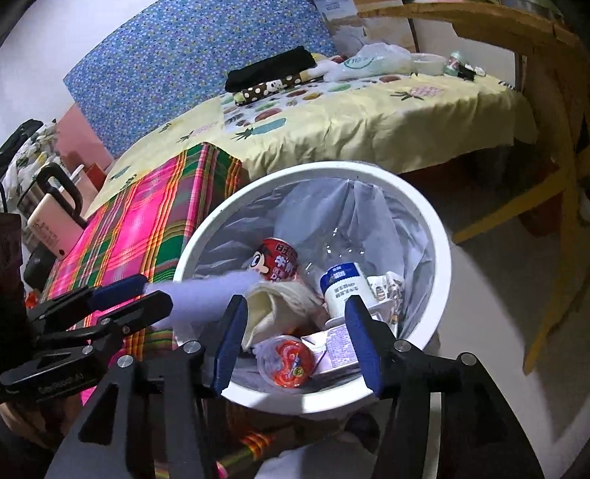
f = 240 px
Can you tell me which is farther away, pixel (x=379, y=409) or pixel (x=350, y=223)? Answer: pixel (x=379, y=409)
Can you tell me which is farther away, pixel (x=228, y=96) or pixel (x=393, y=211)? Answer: pixel (x=228, y=96)
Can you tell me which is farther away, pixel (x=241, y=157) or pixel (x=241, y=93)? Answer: pixel (x=241, y=93)
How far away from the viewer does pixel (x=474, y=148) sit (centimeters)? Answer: 52.4
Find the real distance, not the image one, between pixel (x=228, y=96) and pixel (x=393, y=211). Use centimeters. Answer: 126.6
